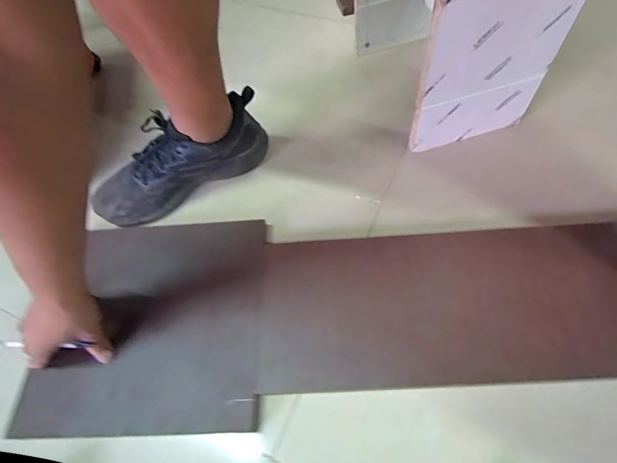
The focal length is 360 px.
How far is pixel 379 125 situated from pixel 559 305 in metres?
0.40

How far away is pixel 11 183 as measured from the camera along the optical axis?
0.25 m

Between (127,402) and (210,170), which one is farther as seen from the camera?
(210,170)

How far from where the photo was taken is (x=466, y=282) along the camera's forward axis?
1.534ft

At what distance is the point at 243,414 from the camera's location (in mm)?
423

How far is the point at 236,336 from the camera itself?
1.511 feet

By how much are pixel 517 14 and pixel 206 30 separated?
366 millimetres

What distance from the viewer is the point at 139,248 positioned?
1.829ft

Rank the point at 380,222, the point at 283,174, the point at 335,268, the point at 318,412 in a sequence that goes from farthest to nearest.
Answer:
1. the point at 283,174
2. the point at 380,222
3. the point at 335,268
4. the point at 318,412

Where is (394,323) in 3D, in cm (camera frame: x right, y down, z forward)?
(11.0, 11.7, 45.5)

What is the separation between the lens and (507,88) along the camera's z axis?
20.89 inches

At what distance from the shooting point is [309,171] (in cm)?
60.7

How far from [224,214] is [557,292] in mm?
488

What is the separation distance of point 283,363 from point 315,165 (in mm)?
328

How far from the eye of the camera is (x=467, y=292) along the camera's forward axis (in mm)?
461

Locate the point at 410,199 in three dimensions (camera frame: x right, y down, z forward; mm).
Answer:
(163, -52, 568)

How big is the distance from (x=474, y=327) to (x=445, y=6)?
0.38 meters

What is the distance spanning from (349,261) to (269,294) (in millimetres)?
119

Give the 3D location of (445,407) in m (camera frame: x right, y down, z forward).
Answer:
(0.165, 0.212, 0.427)

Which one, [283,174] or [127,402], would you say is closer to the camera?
[127,402]

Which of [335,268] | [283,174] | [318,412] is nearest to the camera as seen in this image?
[318,412]

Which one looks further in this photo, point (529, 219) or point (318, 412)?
point (529, 219)

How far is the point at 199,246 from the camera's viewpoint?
21.24 inches
